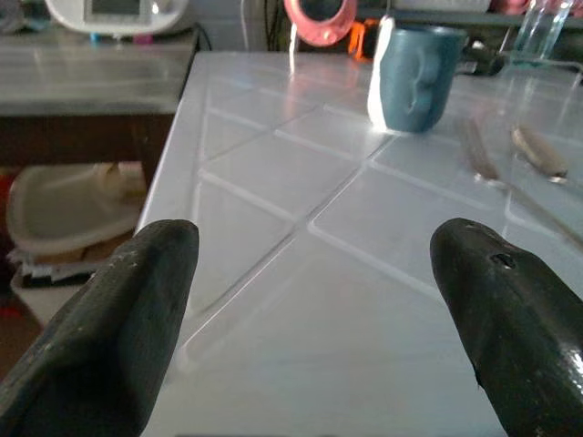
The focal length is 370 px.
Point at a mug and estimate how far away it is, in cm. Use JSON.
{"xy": [415, 58], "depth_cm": 32.0}
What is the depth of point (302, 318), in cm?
16.3
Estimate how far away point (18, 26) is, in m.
0.784
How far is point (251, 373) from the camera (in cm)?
13.8
